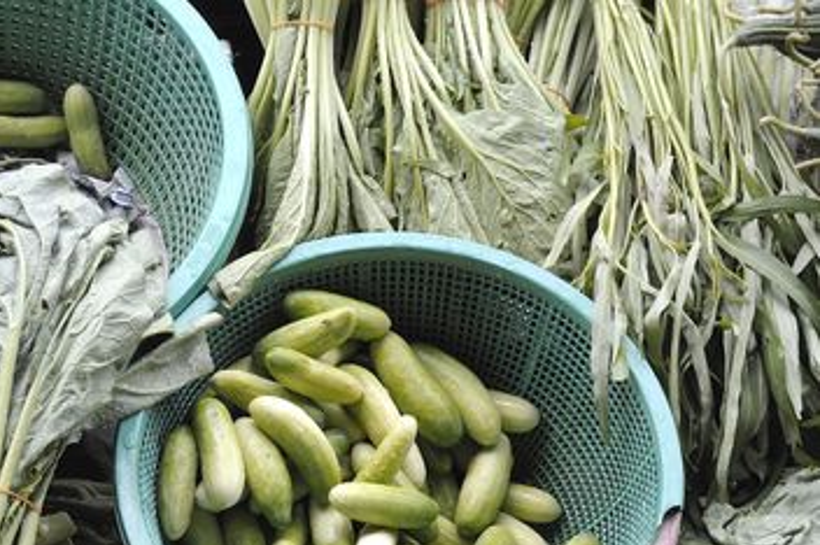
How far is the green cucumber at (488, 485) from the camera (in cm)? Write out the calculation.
Edge pixels: (503, 434), (469, 535)
Real size ~ 10.5 cm
Size in pixels = sqrt((503 - 469)**2 + (535 - 434)**2) = 107 px
Focal length ~ 1500 px
Depth = focal length * real size / size in pixels = 1500 * 10.5 / 107 = 147.2 cm
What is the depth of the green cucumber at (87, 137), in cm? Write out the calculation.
Edge pixels: (74, 83), (98, 179)
Real size ~ 11.2 cm
Size in pixels = sqrt((98 - 74)**2 + (179 - 83)**2) = 99 px
Depth = focal length * real size / size in pixels = 1500 * 11.2 / 99 = 169.7 cm
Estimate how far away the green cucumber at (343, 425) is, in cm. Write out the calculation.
Edge pixels: (318, 408), (367, 436)
Real size ~ 5.6 cm
Size in pixels = sqrt((367 - 318)**2 + (436 - 408)**2) = 56 px
Depth = focal length * real size / size in pixels = 1500 * 5.6 / 56 = 150.0 cm
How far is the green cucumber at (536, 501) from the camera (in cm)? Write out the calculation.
Edge pixels: (505, 496), (562, 514)
Real size ~ 6.0 cm
Size in pixels = sqrt((562 - 505)**2 + (514 - 496)**2) = 60 px
Depth = focal length * real size / size in pixels = 1500 * 6.0 / 60 = 150.0 cm
